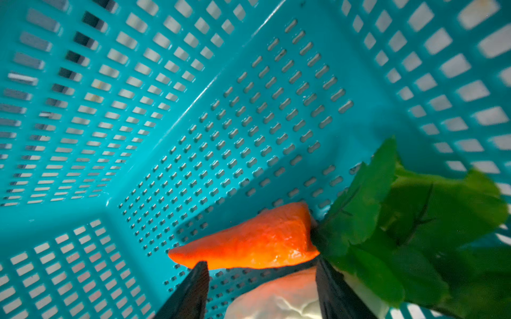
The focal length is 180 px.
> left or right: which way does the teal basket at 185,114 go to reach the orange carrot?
Right
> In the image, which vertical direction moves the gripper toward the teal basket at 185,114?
Up
